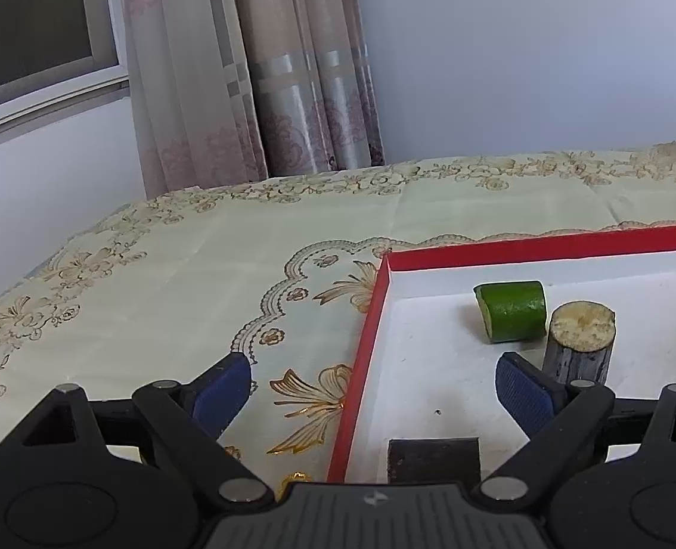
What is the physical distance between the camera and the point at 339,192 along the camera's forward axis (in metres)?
0.528

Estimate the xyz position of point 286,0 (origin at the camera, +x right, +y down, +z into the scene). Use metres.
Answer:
(-0.119, -0.569, 0.805)

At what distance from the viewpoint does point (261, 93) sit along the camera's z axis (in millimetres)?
862

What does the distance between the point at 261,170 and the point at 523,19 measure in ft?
2.500

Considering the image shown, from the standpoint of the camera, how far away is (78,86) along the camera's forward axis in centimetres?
74.9

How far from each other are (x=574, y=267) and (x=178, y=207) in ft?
1.700

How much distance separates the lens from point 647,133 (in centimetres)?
90.6

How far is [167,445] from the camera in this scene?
0.075 metres

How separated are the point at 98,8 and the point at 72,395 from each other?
101.3 centimetres

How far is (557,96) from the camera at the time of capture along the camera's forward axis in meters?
0.986

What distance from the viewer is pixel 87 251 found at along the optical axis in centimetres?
52.8

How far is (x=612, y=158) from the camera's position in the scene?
19.13 inches

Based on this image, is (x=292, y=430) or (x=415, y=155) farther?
(x=415, y=155)

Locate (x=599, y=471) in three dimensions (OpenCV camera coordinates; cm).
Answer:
(3.9, 3.1, 5.5)

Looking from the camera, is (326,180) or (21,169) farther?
(21,169)

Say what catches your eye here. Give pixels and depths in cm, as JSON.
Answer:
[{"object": "red-rimmed white tray", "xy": [557, 246], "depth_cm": 26.7}]

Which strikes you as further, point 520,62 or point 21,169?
point 520,62

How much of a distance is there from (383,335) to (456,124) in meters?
1.062
